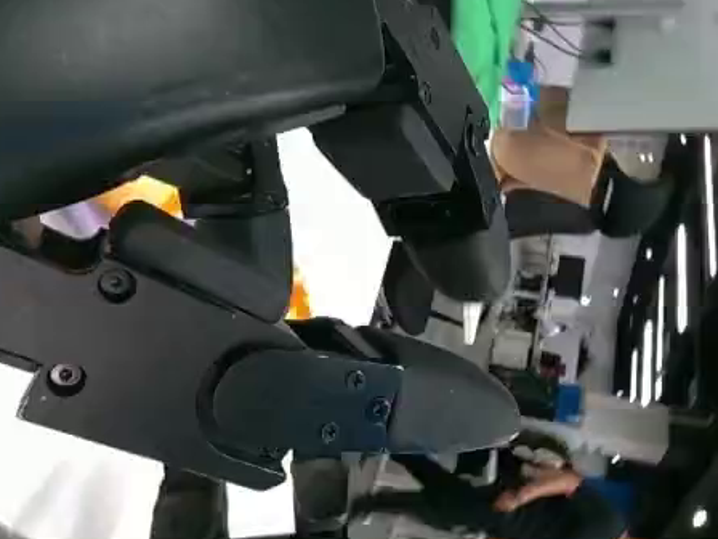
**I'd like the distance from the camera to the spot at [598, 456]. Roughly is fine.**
565 centimetres.

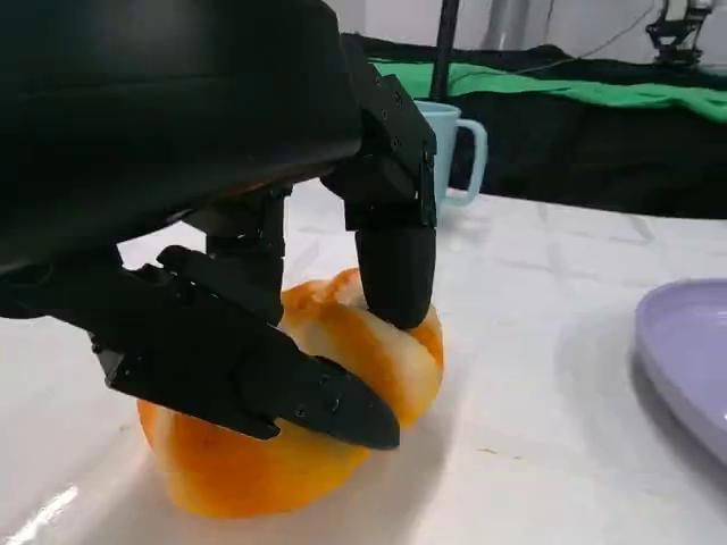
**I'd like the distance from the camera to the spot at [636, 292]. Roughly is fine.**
30 centimetres.

